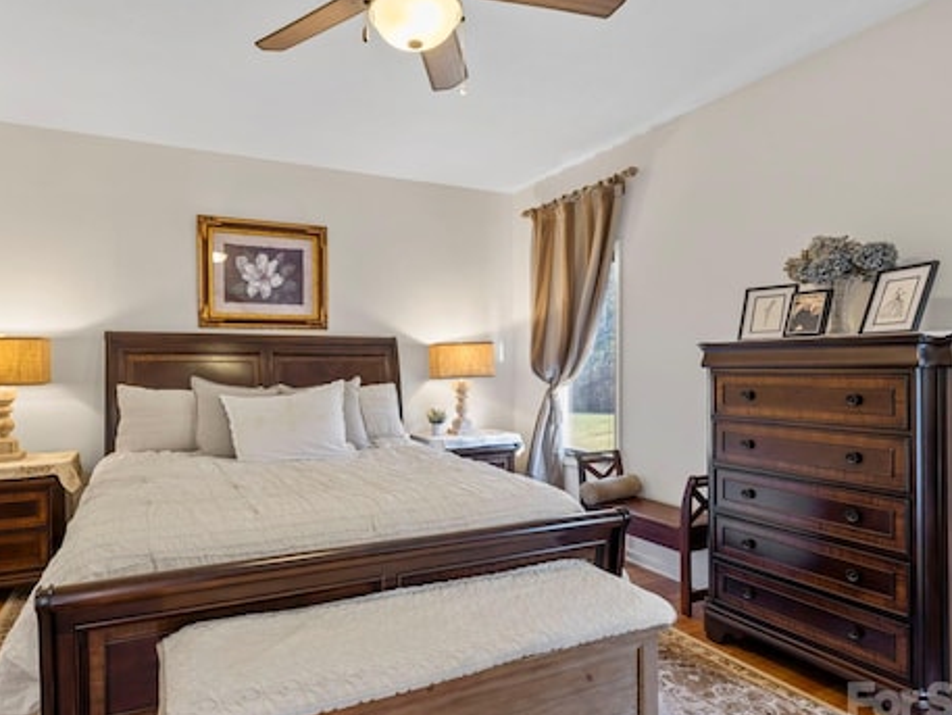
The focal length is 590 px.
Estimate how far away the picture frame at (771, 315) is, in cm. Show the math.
Opposite edges: (738, 338), (795, 285)
True size ≈ 36.2 cm
Size in pixels = √((795 − 738)² + (338 − 285)²) = 78 px
Depth = focal length × true size / size in pixels = 590 × 36.2 / 78 = 273.8 cm
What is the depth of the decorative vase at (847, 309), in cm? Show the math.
Opposite edges: (854, 277), (847, 334)
True size ≈ 23.6 cm
Size in pixels = √((854 − 847)² + (334 − 277)²) = 57 px
Depth = focal length × true size / size in pixels = 590 × 23.6 / 57 = 244.3 cm
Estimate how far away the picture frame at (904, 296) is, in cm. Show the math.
Opposite edges: (860, 333), (939, 263)
True size ≈ 40.1 cm
Size in pixels = √((939 − 860)² + (333 − 263)²) = 106 px
Depth = focal length × true size / size in pixels = 590 × 40.1 / 106 = 223.2 cm
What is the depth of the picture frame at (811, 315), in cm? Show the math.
Opposite edges: (787, 312), (830, 312)
True size ≈ 18.1 cm
Size in pixels = 830 − 787 = 43 px
Depth = focal length × true size / size in pixels = 590 × 18.1 / 43 = 248.3 cm
